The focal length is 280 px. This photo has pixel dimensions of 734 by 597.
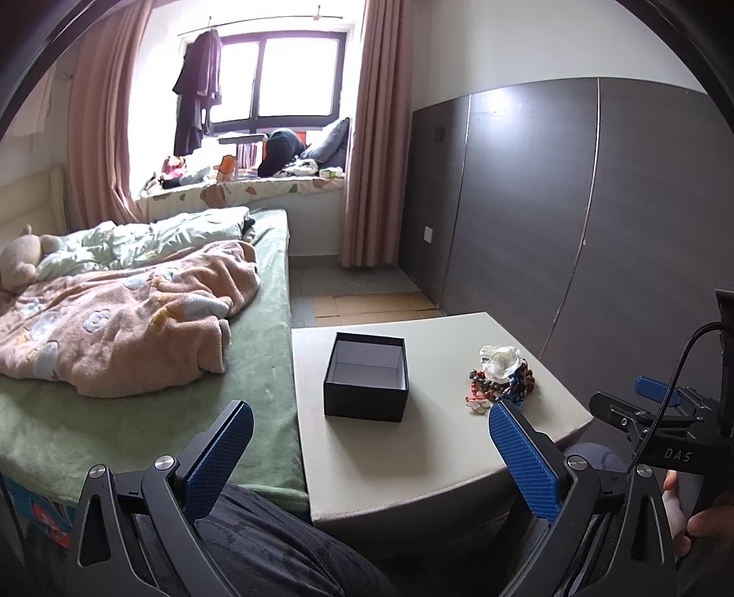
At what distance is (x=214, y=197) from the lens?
149.1cm

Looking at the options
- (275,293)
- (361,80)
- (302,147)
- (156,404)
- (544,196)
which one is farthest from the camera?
(302,147)

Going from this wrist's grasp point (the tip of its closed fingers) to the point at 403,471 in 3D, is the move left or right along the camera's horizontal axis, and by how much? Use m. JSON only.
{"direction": "right", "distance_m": 0.038}

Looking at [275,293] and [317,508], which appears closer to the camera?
[317,508]

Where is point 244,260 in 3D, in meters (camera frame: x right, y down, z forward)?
(-0.347, -0.163, 0.722)

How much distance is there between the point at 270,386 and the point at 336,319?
1001mm

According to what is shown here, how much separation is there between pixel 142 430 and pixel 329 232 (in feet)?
5.718

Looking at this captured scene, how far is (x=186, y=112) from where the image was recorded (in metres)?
1.298

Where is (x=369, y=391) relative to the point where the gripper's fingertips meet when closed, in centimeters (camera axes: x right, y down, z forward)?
(0.1, 4.8, 18.7)

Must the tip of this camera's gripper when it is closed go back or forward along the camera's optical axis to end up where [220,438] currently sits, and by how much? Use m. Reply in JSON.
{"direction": "back", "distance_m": 0.052}

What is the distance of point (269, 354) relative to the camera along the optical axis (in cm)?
44.3

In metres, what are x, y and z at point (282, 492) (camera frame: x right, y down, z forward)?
(-0.090, 0.180, 0.245)

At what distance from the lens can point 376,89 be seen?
1.272 m

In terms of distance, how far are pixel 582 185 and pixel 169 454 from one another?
3.483 ft

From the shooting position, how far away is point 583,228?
600 mm

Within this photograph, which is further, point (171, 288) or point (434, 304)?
point (434, 304)

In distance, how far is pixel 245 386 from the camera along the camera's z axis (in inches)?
14.61

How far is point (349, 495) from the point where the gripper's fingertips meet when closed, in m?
0.186

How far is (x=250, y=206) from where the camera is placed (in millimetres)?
1594

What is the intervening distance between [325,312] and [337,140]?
1271mm

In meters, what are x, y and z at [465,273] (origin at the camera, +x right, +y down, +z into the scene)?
(0.446, -0.209, 1.247)

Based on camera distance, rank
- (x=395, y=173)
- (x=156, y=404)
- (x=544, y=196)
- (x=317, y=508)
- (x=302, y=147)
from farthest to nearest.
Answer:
(x=302, y=147) > (x=395, y=173) > (x=544, y=196) > (x=156, y=404) > (x=317, y=508)

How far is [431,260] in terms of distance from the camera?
1554 millimetres

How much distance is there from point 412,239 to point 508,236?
2.945 feet

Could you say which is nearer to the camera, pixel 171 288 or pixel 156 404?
pixel 156 404

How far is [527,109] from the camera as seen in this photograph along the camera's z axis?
673 mm

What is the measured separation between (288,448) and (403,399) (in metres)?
0.148
